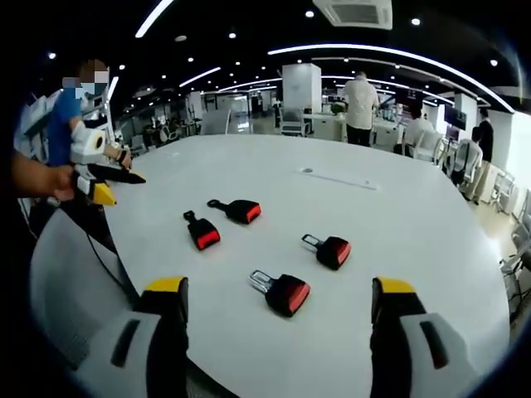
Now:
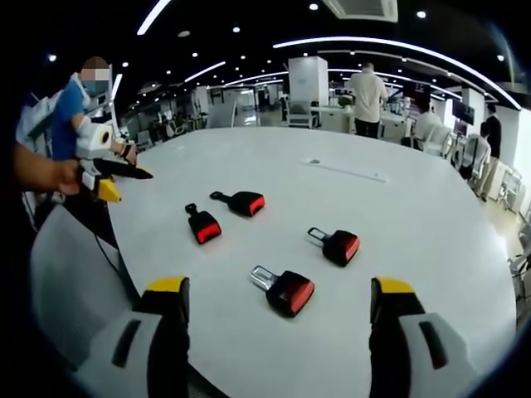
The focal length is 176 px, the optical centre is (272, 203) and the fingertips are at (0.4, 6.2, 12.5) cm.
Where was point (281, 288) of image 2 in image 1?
[279, 291]
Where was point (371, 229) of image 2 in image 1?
[362, 235]
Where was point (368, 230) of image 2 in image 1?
[359, 235]
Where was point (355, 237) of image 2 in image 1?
[346, 243]
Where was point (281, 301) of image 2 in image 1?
[279, 302]
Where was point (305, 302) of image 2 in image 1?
[301, 303]
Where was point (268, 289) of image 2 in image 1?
[267, 292]
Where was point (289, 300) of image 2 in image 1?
[286, 301]
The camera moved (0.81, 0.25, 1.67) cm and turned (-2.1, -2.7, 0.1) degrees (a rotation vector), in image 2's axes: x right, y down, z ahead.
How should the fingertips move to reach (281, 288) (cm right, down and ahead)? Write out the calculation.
Same point in image 1: (279, 291)
Lens distortion: small
Without the rotation = (279, 291) rotated by (2.1, 2.7, -0.1) degrees = (287, 283)
Parallax in x = 287 − 281 = 6 px, too small to triangulate
Depth by eye ≈ 19.3 cm
Right of the camera ≈ 1.1 cm
Down from the camera ≈ 10.3 cm
Offset = (right, down, depth) − fingertips = (1.1, 10.3, 19.3) − (0.4, 6.2, 12.5) = (0.7, 4.1, 6.8) cm
If I closed now, would that point be between the fingertips? no
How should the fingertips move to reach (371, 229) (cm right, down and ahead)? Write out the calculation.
Same point in image 1: (362, 235)
Lens distortion: too large to triangulate
Depth by eye ≈ 29.5 cm
Right of the camera ≈ 18.9 cm
Down from the camera ≈ 4.9 cm
Offset = (right, down, depth) − fingertips = (18.9, 4.9, 29.5) − (0.4, 6.2, 12.5) = (18.5, -1.3, 17.0) cm
If I closed now, would that point be between the fingertips? no
